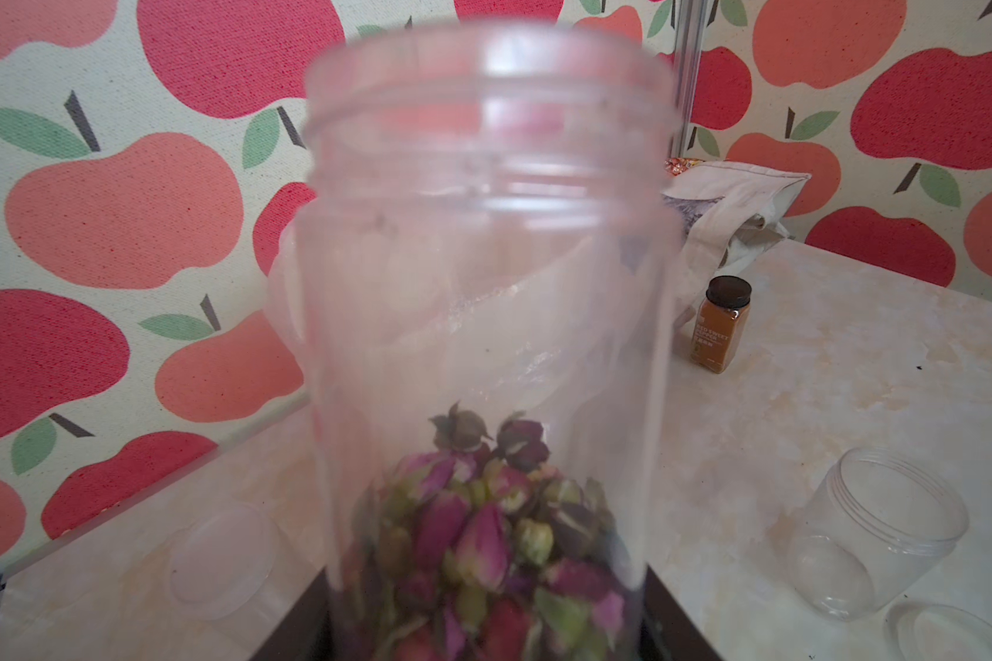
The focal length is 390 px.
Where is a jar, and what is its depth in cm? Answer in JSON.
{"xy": [882, 521], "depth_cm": 24.1}
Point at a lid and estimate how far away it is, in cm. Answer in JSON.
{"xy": [730, 291], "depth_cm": 43.5}
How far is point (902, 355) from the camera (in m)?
0.465
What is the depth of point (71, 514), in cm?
46.7
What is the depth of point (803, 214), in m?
0.697
